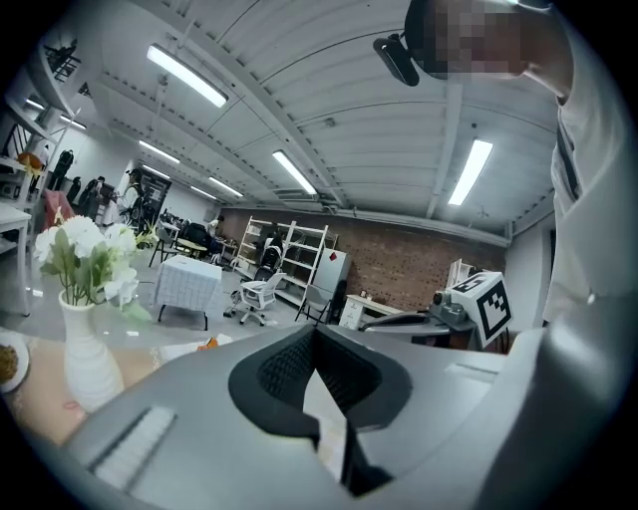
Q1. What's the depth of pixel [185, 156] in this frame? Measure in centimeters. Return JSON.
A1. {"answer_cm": 303.0}

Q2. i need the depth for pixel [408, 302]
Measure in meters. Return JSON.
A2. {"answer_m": 2.713}

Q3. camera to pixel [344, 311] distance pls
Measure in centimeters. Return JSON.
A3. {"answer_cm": 277.3}

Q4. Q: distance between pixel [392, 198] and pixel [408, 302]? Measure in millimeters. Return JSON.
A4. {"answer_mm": 2171}

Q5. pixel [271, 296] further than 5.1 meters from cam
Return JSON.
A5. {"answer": false}

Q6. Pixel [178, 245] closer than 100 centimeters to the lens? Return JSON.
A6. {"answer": false}

